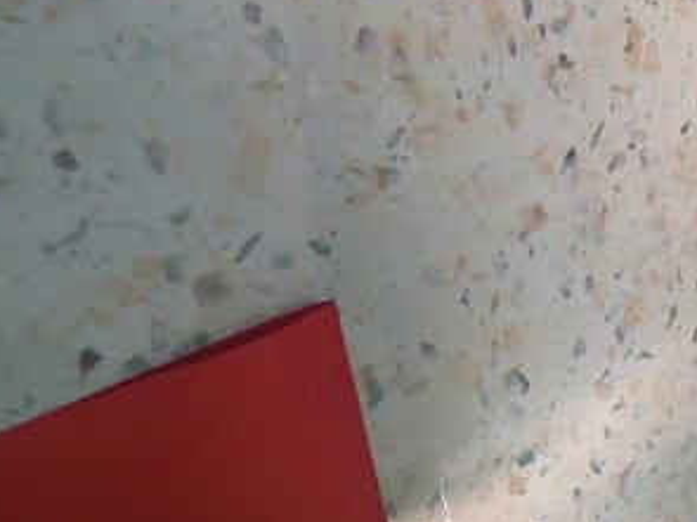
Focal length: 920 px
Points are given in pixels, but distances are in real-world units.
Input: Work out how far the spot at pixel (350, 279) is from the spot at pixel (305, 452).
Output: 1.7 cm
Input: Depth estimate for the spot at pixel (305, 452), please.
Output: 9.0 cm
Input: Distance of the spot at pixel (575, 81) from the lens?
Output: 10.7 cm
Input: Straight-line distance, the spot at pixel (64, 478) to the spot at pixel (48, 20)?
Output: 3.5 cm
Input: Depth reading at the spot at pixel (218, 88)?
Output: 8.1 cm
Input: how far away is the spot at pixel (461, 492) from the camera in this shot
Output: 10.5 cm
Input: how far away is the spot at pixel (350, 279) from the camera in this shot
Output: 9.2 cm
